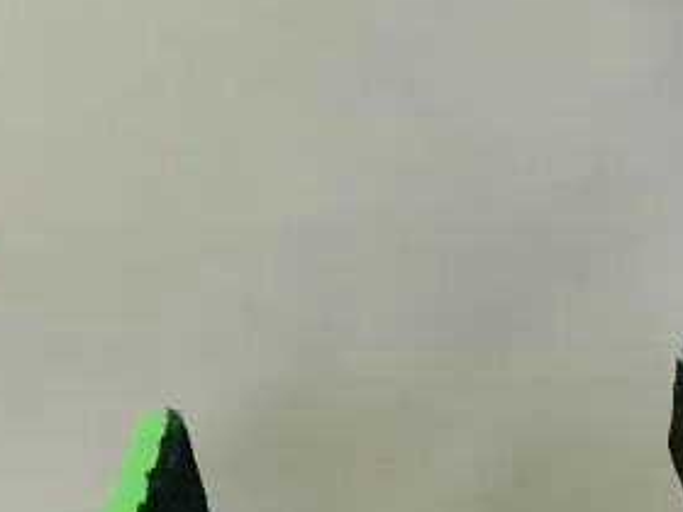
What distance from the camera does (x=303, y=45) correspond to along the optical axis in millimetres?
258

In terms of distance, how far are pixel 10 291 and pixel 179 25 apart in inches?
4.11

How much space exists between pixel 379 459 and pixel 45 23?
0.585 feet

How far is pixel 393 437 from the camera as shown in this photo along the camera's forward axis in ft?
0.830

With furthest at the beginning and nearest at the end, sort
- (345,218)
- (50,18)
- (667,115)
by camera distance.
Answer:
(50,18)
(345,218)
(667,115)

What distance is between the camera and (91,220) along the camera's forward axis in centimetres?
27.4

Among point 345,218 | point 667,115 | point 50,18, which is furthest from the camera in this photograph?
point 50,18

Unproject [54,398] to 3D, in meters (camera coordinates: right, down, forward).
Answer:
(-0.094, 0.048, 0.278)

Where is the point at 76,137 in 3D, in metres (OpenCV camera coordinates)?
(-0.086, -0.037, 0.275)

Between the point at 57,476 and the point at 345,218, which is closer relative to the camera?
the point at 345,218

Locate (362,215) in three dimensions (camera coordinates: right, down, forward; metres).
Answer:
(0.006, -0.012, 0.255)

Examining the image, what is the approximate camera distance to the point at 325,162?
257 millimetres

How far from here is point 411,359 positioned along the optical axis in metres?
0.252

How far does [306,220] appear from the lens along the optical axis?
258 millimetres

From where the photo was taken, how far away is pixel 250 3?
0.262 meters

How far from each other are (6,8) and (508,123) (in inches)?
6.89

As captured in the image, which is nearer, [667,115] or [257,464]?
[667,115]

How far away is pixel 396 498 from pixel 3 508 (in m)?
0.137

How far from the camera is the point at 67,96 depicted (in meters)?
0.276

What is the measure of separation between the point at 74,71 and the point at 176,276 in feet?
0.250

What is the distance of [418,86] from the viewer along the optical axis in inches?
9.87

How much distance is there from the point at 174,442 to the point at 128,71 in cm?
15.7

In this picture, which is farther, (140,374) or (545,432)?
(140,374)
